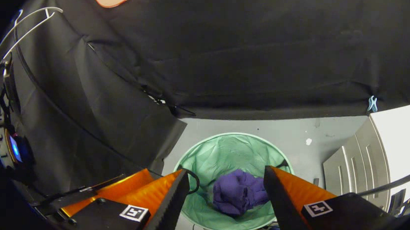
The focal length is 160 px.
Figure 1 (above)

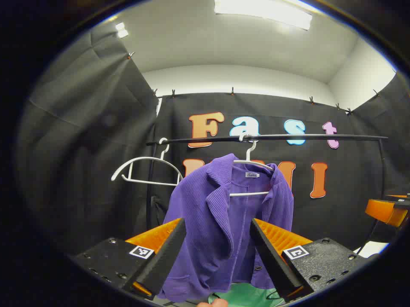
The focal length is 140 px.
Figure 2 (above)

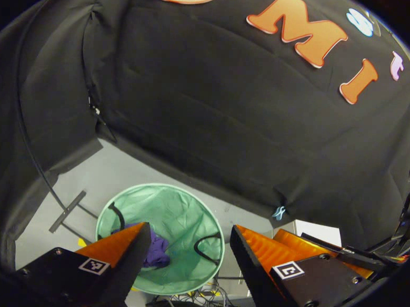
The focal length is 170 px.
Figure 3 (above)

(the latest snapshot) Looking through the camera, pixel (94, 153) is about 0.700 metres away.
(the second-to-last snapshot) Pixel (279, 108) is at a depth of 0.945 metres.
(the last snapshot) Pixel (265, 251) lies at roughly 0.087 metres from the camera.
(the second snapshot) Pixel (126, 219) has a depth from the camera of 0.671 metres.
